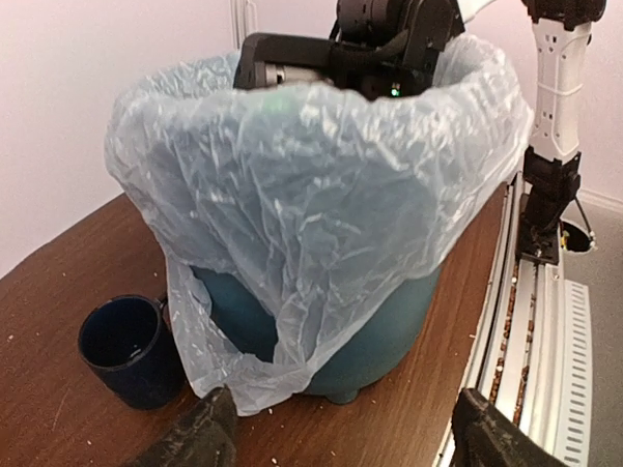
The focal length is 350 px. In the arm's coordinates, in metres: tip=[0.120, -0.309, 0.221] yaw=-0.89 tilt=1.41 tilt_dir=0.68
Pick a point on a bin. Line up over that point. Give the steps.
Bin: pixel (415, 313)
Spot straight below the gripper: below the picture
Error right in the picture ≈ 0.053 m
Error up in the picture ≈ 0.128 m
Picture right, in the arm's axes = (cos(yaw), sin(yaw)) = (cos(-0.89), sin(-0.89)) = (0.629, -0.777)
Picture up, in the arm's axes = (-sin(yaw), cos(yaw)) = (0.777, 0.629)
Move = error right · picture right + error up · picture up = 0.053 · (0.629, -0.777) + 0.128 · (0.777, 0.629) = (0.133, 0.039) m
Target = tip + move = (0.120, -0.309) + (0.133, 0.039) = (0.253, -0.270) m
Length of the move = √(0.133² + 0.039²) = 0.139 m
Already lined up (within 0.02 m)? 0.139 ≥ 0.02, so no
